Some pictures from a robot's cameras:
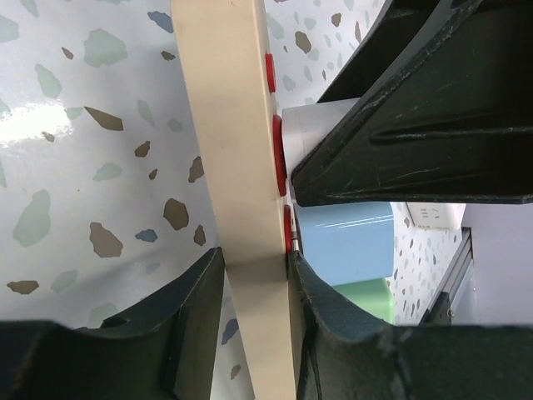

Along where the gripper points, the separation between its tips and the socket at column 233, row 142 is 16 millimetres.
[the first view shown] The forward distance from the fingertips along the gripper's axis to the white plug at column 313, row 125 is 25 millimetres.
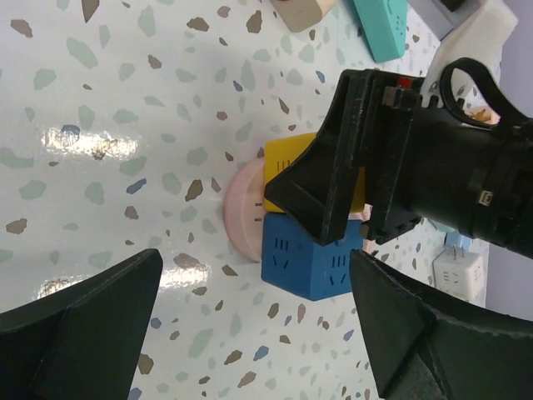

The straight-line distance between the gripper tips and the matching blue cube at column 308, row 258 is 97 millimetres.
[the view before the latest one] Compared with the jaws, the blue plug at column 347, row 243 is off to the right.
